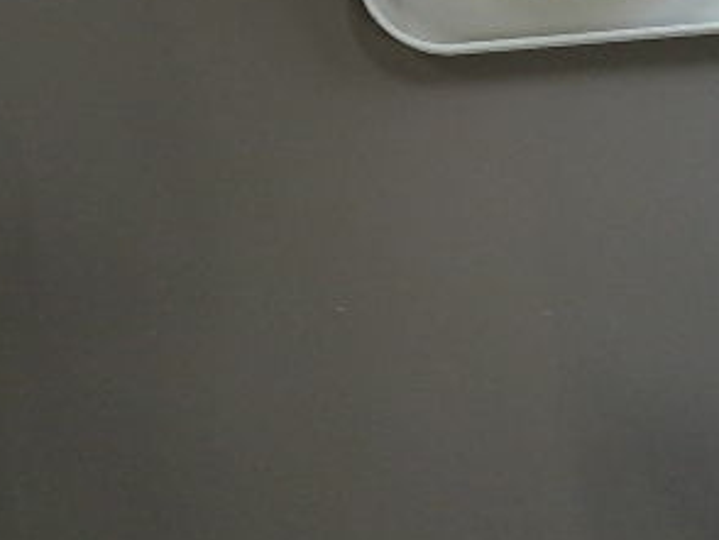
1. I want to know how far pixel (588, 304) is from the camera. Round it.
43 centimeters
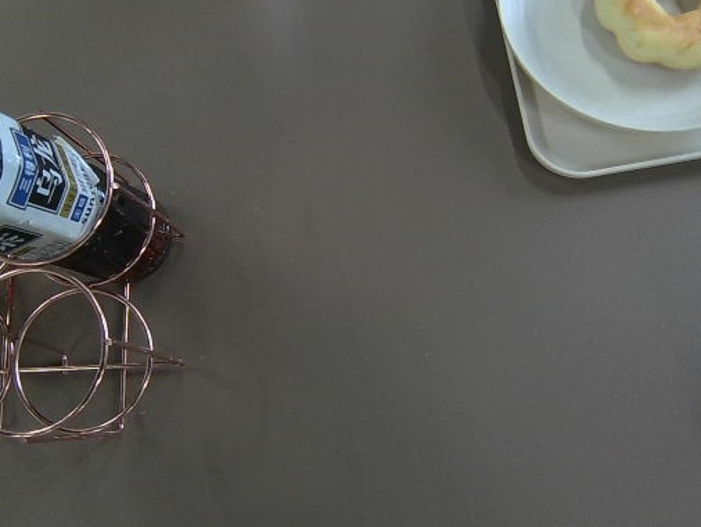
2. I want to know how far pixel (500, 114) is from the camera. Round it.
45 centimeters
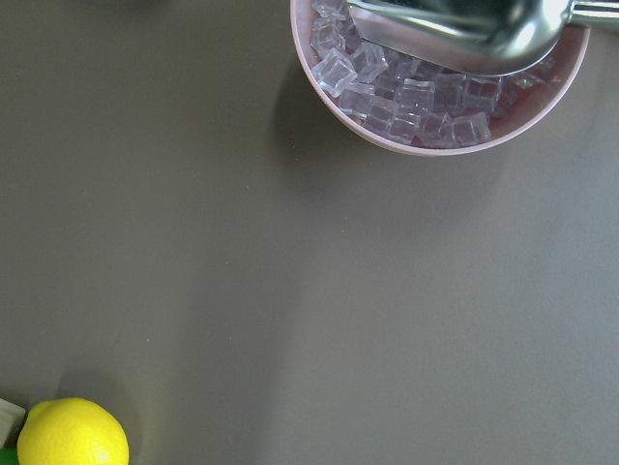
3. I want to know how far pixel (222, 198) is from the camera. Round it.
39 centimeters
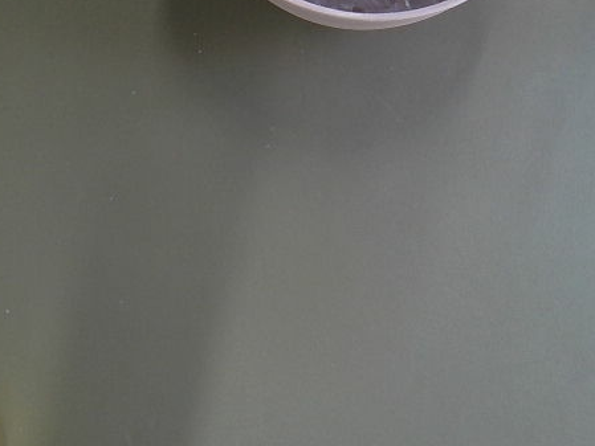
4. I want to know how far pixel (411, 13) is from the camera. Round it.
29 centimeters
